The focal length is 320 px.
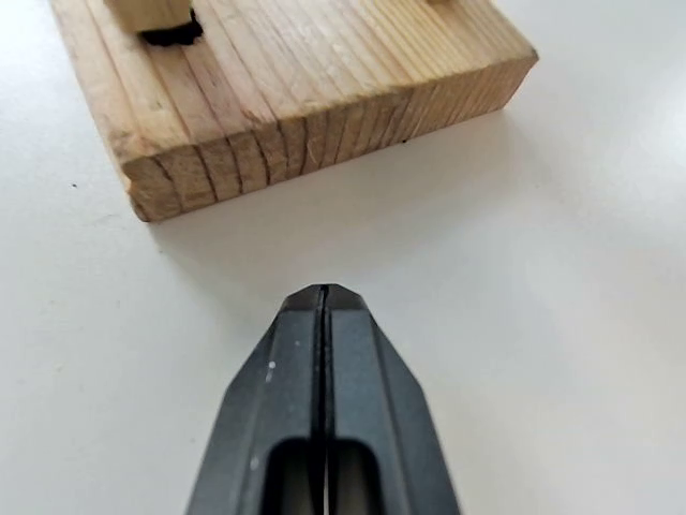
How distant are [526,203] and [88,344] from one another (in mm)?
164

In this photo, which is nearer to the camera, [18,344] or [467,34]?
[18,344]

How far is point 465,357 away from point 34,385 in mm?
125

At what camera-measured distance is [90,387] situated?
8.6 centimetres

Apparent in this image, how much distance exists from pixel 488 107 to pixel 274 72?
10.3cm

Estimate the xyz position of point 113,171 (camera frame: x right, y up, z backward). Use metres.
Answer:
(-0.074, 0.034, -0.107)

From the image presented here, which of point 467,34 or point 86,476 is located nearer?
point 86,476

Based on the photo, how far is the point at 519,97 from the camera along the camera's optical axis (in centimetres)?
16.1

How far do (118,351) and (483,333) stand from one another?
0.375 ft

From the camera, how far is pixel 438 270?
118 millimetres

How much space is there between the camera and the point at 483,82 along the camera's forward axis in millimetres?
134

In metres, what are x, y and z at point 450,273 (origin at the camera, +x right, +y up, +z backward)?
(0.041, 0.001, -0.119)

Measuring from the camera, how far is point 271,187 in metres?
0.12

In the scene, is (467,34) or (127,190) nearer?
(127,190)

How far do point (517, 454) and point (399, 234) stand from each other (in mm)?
80

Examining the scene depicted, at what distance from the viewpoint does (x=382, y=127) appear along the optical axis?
124mm

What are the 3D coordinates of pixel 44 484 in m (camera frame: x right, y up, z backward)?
(-0.072, -0.051, -0.078)

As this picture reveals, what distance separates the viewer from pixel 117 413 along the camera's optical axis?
0.280 ft

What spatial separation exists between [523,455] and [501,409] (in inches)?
0.57

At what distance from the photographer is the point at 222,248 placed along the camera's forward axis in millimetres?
105

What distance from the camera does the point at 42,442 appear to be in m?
0.08
